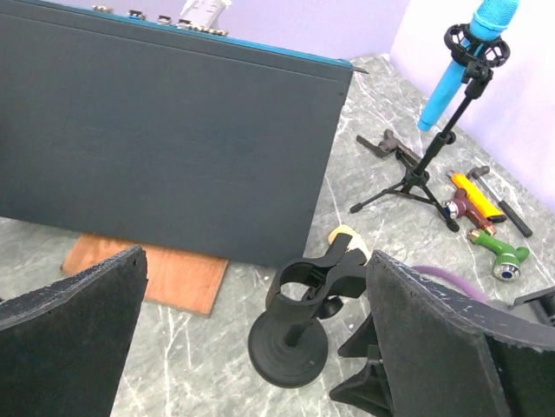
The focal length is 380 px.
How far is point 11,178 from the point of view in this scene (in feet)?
1.627

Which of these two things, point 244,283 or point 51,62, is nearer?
point 51,62

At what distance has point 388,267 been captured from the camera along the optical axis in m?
0.123

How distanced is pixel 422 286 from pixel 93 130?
0.466 m

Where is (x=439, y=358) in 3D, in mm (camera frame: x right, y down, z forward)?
(37, 34, 86)

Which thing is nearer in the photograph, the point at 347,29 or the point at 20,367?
the point at 20,367

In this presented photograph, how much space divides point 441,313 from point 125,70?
1.461ft

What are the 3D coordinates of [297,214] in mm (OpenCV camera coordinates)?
(27, 8, 507)

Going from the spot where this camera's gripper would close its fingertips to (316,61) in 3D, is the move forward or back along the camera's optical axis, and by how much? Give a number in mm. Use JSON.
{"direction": "forward", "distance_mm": 271}

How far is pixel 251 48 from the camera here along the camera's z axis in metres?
0.416

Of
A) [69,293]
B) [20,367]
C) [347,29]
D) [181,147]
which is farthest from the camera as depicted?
[347,29]

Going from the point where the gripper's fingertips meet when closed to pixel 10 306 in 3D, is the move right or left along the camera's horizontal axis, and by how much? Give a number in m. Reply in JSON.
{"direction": "left", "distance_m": 0.054}

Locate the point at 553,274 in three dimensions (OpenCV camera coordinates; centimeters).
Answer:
(48.5, 11.7, 65.6)

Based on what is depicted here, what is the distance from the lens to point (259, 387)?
47.7cm

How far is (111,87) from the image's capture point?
0.439 m

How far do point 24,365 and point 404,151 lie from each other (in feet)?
2.529

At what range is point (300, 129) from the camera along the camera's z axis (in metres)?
0.454

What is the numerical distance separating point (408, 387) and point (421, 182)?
1.961 ft

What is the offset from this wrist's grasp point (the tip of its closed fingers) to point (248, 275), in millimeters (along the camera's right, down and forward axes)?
(-36, 83, 417)

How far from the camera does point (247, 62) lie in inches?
16.64

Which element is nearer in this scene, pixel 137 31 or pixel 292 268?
pixel 292 268

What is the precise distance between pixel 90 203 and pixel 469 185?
668 mm

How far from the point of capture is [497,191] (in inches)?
29.83

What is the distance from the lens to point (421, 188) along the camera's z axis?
26.09 inches

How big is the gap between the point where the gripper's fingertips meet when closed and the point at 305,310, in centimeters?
19.1

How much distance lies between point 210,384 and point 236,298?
0.394 ft

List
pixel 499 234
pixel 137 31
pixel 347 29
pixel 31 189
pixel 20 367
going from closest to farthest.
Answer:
pixel 20 367
pixel 137 31
pixel 31 189
pixel 499 234
pixel 347 29
